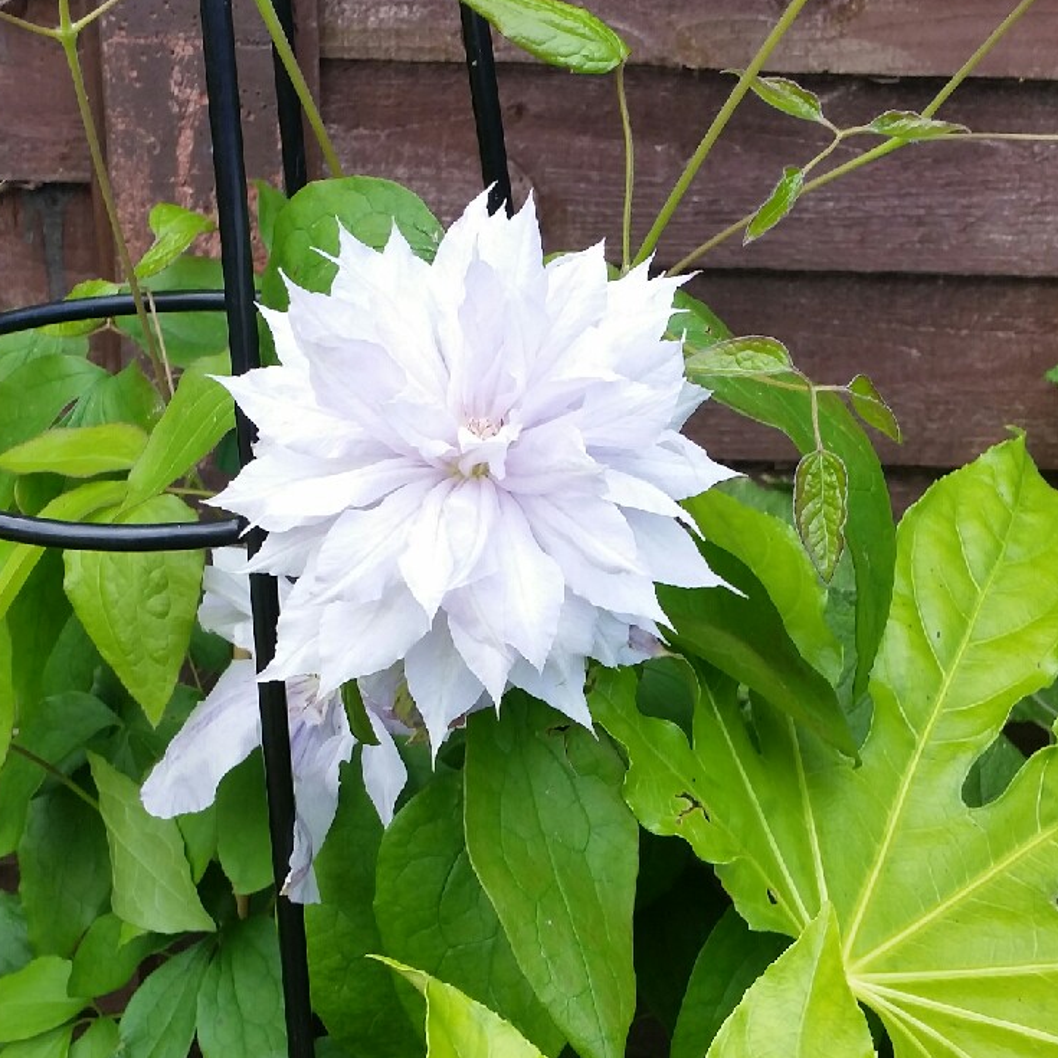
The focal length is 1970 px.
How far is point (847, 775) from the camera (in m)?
0.614
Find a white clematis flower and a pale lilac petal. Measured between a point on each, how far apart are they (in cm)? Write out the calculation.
White clematis flower: pixel (472, 467), depth: about 50.0 cm
Pale lilac petal: pixel (208, 746), depth: about 62.0 cm
Difference in the image plane: about 12.3 cm
Depth difference = 62.0 - 50.0 = 12.0 cm
Distance = sqrt(difference in the image plane^2 + depth difference^2) = sqrt(12.3^2 + 12.0^2) = 17.2 cm
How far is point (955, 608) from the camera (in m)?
0.616
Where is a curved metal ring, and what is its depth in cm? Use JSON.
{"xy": [19, 520], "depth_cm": 55.1}
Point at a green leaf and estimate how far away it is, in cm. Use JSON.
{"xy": [557, 871], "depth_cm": 52.9}
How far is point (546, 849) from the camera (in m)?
0.530
